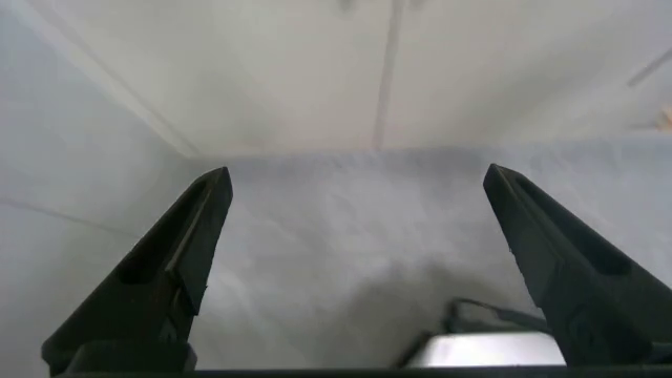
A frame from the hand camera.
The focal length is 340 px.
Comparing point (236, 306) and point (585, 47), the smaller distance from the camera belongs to point (585, 47).
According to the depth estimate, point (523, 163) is 82.2 centimeters from the camera.
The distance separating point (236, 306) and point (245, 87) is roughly 49.9 centimeters.
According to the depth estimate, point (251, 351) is 73.6 centimeters from the camera.
